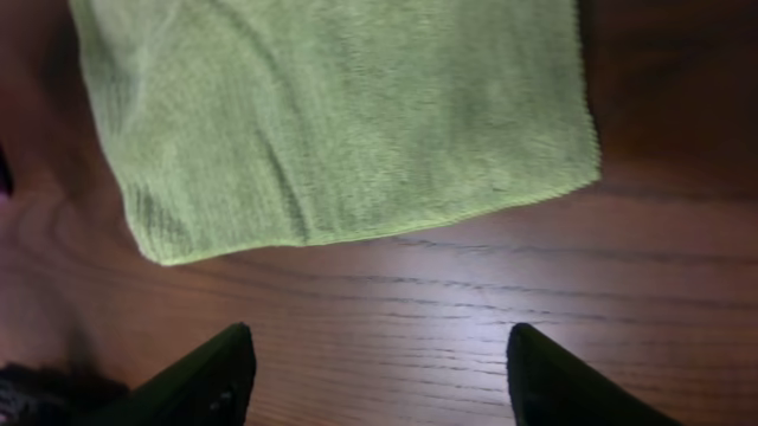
Check whether the green cloth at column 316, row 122 sits less than 0.2 meters away from the jaw tips. Reply YES or NO. YES
